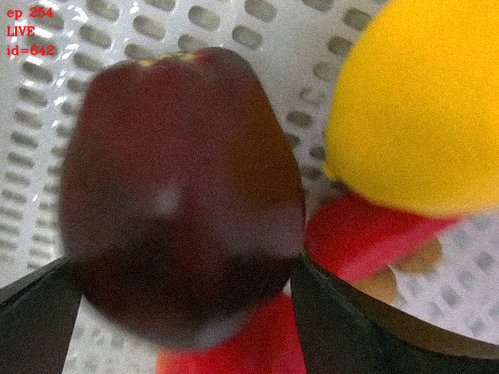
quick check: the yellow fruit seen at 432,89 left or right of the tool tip right
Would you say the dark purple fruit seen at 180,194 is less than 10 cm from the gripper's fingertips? yes
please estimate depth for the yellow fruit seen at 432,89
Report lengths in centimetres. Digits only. 9.8
